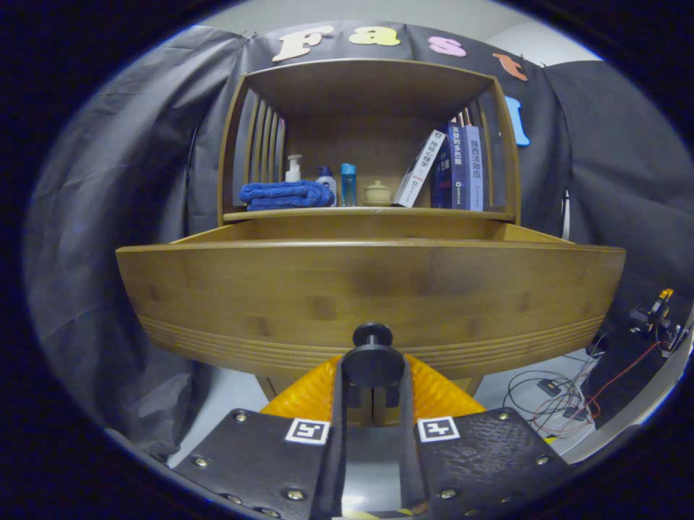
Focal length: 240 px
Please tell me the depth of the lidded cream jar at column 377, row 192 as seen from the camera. about 58.6 centimetres
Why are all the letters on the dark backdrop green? They aren't; they're in several different colours.
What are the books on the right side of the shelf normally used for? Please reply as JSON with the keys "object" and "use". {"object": "books", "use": "reading"}
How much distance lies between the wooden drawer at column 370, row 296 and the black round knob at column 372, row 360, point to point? about 4.9 centimetres
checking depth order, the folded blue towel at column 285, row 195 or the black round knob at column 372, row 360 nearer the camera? the black round knob
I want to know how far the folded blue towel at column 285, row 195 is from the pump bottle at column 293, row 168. about 25.9 centimetres
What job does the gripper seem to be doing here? It seems to be opening or closing a wooden drawer by its round black knob.
